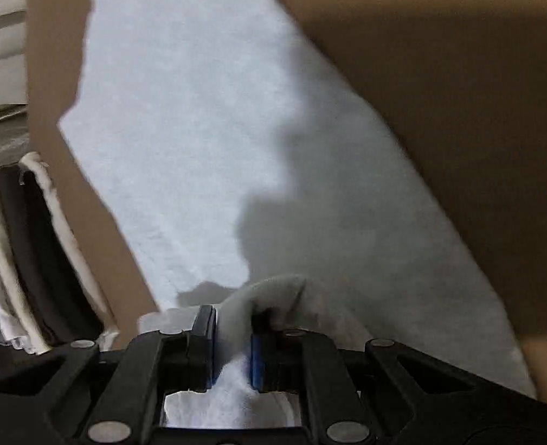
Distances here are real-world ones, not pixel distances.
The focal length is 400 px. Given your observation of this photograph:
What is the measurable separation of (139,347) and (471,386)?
0.248 feet

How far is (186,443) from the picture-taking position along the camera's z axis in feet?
0.18

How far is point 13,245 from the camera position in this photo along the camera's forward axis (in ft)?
1.82

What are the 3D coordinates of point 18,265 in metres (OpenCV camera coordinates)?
(-0.401, 0.068, 0.549)

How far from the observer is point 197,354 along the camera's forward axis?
9.7 cm

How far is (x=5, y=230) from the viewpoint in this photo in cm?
55.8

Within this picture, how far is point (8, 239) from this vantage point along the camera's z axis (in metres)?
0.56

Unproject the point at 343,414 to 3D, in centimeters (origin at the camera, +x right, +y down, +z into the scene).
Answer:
(1.3, 3.2, 6.3)

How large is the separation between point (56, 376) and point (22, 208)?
641mm

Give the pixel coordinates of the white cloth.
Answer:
[212, 108]

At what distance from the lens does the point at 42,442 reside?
0.151ft

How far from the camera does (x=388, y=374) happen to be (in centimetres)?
7.7

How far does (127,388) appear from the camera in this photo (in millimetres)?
69
